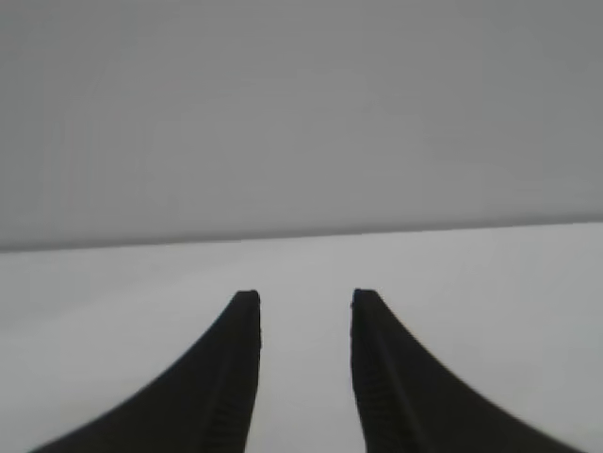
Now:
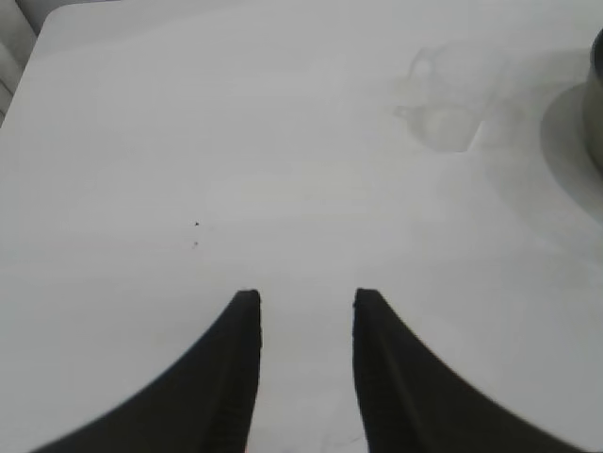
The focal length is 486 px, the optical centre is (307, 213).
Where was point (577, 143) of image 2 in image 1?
out of view
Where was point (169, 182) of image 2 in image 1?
out of view
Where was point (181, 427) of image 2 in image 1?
on the gripper
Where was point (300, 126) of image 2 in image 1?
out of view
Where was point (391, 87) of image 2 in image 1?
out of view
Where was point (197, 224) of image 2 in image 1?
out of view
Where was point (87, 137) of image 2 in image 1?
out of view
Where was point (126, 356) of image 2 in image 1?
out of view
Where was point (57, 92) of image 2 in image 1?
out of view
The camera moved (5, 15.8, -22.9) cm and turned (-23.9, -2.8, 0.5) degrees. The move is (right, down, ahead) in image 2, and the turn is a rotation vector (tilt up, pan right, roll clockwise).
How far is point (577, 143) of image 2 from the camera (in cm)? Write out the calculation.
In image 1: out of view, so can't triangulate
Depth ≈ 38.5 cm
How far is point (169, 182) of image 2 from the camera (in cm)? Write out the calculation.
In image 1: out of view, so can't triangulate
Depth ≈ 38.2 cm
